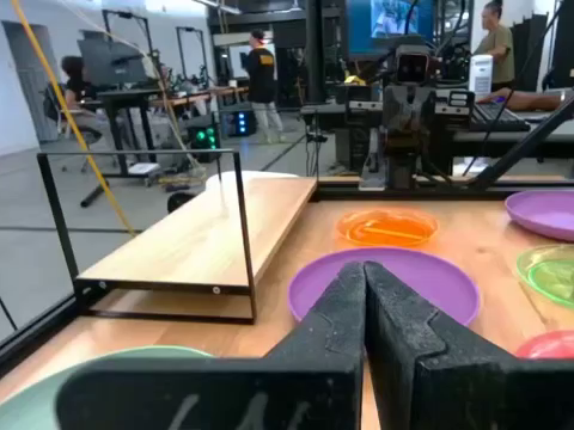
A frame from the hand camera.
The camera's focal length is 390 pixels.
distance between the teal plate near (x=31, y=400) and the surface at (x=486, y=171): 72.5 cm.
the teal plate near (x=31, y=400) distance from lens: 30.0 cm.
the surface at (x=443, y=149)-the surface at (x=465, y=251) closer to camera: The surface at (x=465, y=251).
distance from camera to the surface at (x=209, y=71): 476.2 cm.
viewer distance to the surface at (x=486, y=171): 70.0 cm.
